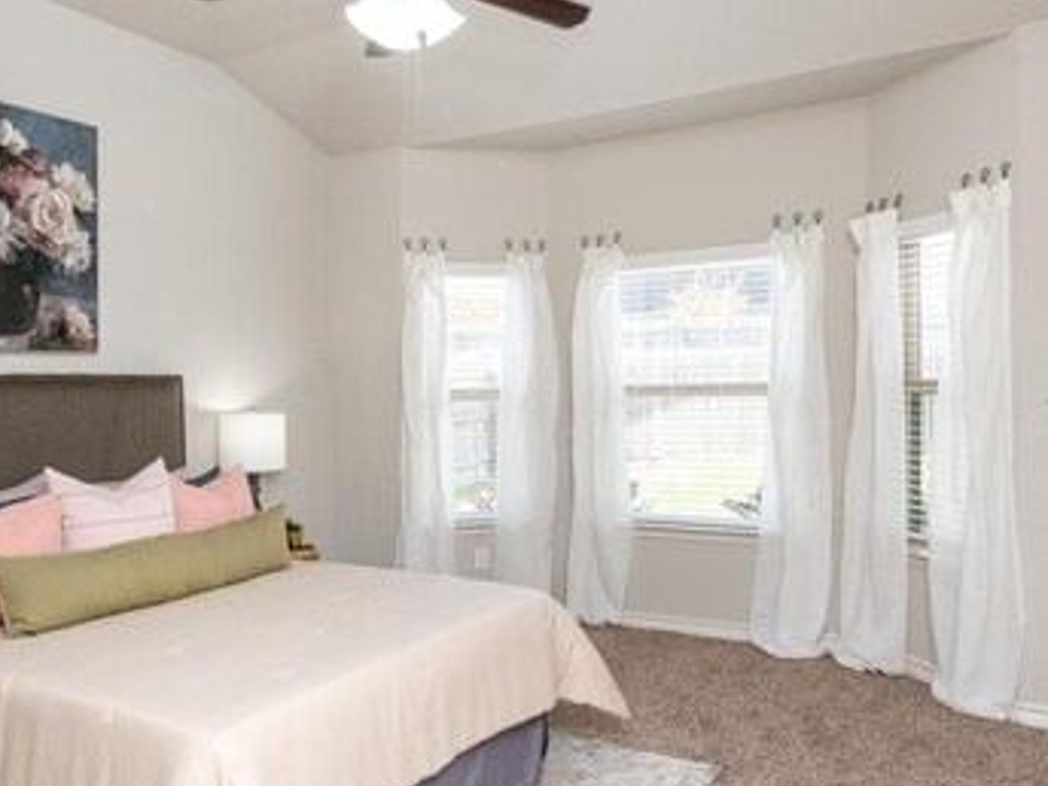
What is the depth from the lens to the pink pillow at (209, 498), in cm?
356.2
